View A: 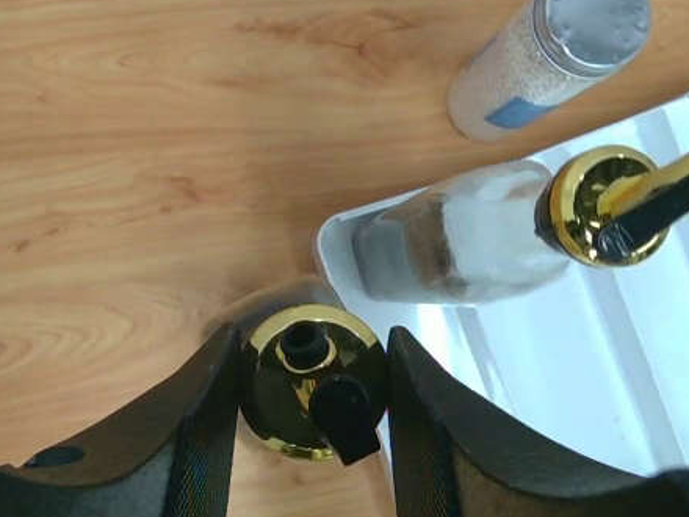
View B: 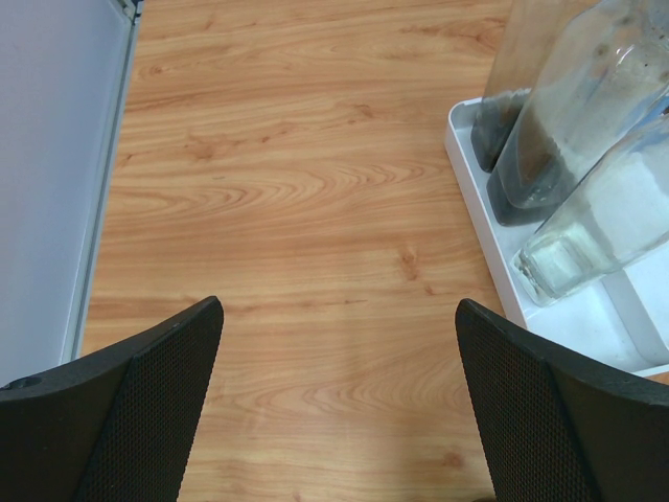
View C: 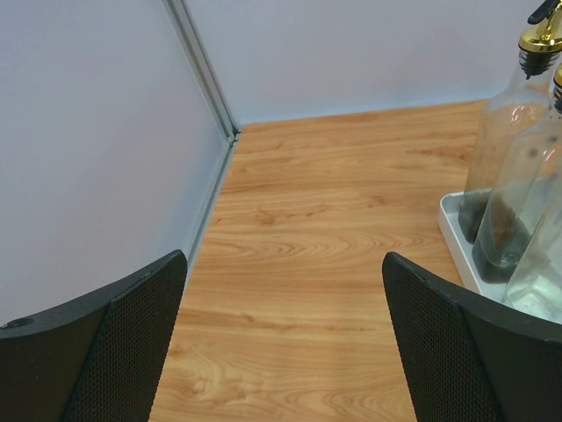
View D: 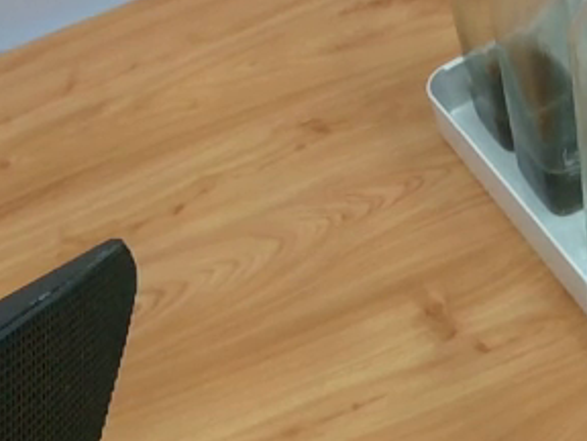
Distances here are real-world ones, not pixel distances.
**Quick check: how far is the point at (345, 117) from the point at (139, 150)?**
About 165 millimetres.

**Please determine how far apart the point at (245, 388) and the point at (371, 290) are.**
About 93 millimetres.

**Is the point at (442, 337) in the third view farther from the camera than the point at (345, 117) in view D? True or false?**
False.

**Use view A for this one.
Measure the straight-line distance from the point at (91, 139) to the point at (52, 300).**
About 110 millimetres.

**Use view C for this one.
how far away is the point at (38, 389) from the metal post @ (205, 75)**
About 718 millimetres.

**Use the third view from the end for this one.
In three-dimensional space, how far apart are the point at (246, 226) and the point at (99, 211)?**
About 213 millimetres.

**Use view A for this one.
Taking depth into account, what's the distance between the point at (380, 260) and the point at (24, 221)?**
About 236 millimetres.

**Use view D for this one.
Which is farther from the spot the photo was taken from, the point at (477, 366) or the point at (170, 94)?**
The point at (170, 94).

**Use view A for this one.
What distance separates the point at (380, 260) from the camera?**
About 358 millimetres.

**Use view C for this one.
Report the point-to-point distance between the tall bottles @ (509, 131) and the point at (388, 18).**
About 369 millimetres.

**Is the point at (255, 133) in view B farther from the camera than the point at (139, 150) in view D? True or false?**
False.

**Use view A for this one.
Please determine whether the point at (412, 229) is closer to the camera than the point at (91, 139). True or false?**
True.

